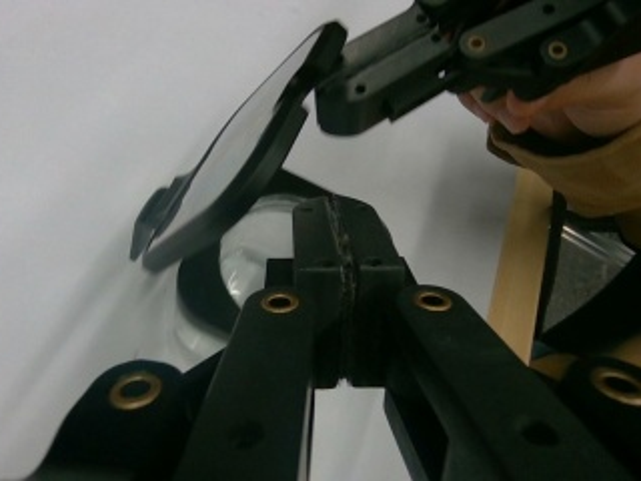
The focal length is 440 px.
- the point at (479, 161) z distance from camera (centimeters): 34.5
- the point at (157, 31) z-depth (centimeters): 30.3
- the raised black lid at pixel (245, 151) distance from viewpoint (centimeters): 13.2
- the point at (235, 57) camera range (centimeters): 31.4
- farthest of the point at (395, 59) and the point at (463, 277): point at (463, 277)
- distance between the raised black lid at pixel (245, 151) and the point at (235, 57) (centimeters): 21.6
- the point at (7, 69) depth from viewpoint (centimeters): 25.2
